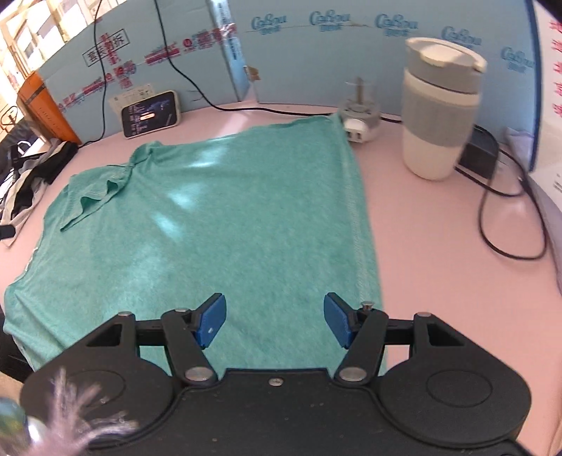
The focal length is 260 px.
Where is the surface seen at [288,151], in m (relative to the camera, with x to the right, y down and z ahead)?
(0.016, -0.112, 0.329)

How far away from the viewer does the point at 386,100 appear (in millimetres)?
323

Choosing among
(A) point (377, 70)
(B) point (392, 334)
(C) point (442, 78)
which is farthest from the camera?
(A) point (377, 70)

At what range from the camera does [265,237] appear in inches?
10.33

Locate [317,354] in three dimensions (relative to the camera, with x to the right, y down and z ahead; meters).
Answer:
(0.033, 0.092, 0.187)

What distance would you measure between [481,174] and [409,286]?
19.3 centimetres

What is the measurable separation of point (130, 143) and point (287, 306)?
46.7cm

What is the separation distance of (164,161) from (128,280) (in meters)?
0.201

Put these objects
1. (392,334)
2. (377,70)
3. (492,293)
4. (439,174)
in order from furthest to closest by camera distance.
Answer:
(377,70), (439,174), (492,293), (392,334)

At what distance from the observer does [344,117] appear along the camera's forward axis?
30.1 centimetres

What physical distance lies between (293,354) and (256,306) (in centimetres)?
5.5

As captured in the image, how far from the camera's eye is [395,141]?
1.008ft

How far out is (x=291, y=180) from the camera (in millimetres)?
300

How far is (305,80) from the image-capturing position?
0.350 meters

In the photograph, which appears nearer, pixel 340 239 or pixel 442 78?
pixel 442 78

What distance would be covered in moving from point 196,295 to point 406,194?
243 millimetres

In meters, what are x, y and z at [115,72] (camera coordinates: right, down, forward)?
(-0.324, -0.332, 0.372)

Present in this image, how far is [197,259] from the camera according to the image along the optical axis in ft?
0.867

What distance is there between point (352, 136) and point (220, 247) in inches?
8.17

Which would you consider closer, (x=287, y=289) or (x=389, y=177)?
(x=287, y=289)

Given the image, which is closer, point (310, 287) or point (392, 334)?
point (392, 334)

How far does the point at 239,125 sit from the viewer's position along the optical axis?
39.4 cm

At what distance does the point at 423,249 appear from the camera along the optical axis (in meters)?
0.219
